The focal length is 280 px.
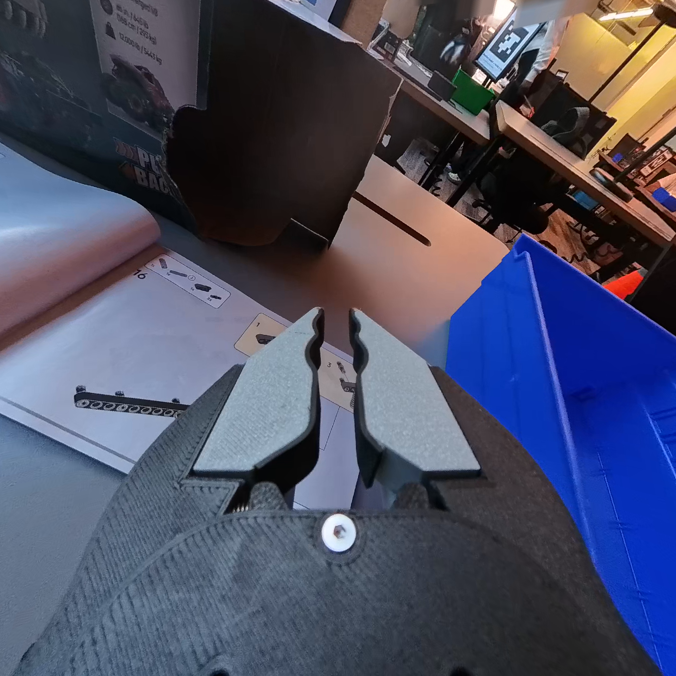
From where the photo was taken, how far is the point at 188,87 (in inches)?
6.17

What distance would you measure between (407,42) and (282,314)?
205.9 cm

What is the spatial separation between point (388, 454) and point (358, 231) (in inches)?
11.94

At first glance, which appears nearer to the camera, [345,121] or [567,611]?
[567,611]

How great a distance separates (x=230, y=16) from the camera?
0.446 feet

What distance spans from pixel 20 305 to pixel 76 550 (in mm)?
116

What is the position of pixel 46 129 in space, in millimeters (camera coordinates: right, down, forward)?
(-199, -142, 193)

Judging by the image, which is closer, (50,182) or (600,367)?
(50,182)

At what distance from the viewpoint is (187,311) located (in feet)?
0.611

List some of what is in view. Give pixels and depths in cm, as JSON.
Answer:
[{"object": "open instruction booklet", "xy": [128, 351], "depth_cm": 15.9}]

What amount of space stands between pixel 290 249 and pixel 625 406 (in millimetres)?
362

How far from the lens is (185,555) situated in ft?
0.153

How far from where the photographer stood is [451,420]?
0.076 meters

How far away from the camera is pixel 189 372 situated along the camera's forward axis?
0.546 ft

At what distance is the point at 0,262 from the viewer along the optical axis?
134 millimetres

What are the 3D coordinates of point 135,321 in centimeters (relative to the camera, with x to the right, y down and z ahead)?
(-12.1, -1.0, 16.9)

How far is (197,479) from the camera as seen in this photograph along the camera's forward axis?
6.2cm

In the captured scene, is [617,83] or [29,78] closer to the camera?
[29,78]
